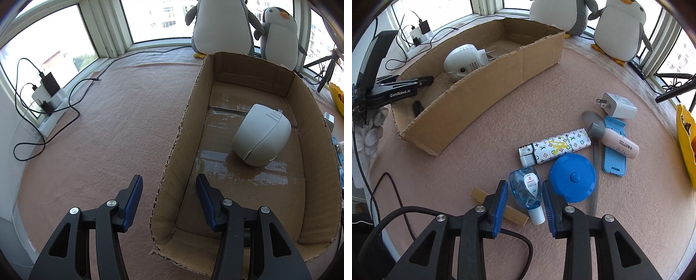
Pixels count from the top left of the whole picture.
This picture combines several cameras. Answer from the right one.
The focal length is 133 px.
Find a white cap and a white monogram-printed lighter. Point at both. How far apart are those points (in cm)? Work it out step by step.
White cap: pixel (537, 215), depth: about 11.1 cm
White monogram-printed lighter: pixel (558, 146), depth: about 13.4 cm
Difference across the image: about 6.7 cm
Depth difference = 13.4 - 11.1 = 2.3 cm
Total distance = sqrt(difference across the image^2 + depth difference^2) = sqrt(6.7^2 + 2.3^2) = 7.1 cm
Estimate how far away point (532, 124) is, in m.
0.154
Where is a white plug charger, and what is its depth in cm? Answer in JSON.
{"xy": [618, 105], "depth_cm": 13.1}
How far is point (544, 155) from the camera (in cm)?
13.1
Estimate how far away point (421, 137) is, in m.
0.099
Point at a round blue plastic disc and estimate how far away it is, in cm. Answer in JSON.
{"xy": [573, 180], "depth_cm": 11.9}
